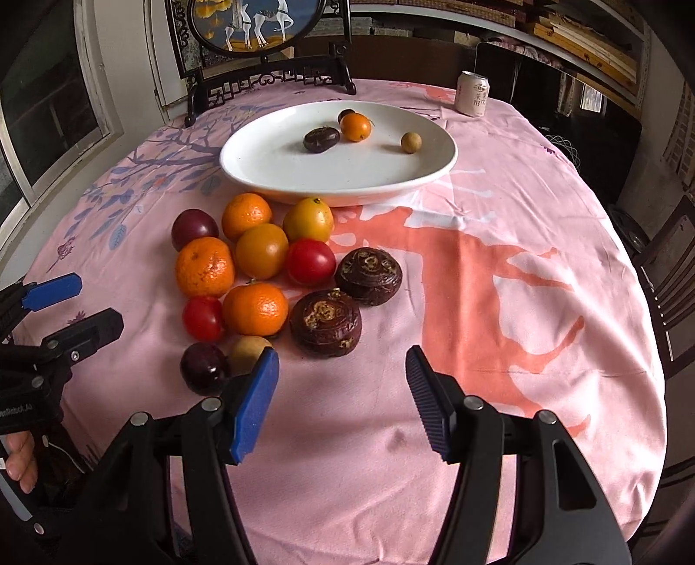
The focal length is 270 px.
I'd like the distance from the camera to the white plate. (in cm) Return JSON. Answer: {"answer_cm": 28.1}
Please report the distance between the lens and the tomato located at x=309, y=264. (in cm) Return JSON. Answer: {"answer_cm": 16.2}
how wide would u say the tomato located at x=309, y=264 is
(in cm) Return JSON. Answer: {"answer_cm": 3.1}
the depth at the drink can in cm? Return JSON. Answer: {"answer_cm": 35.8}
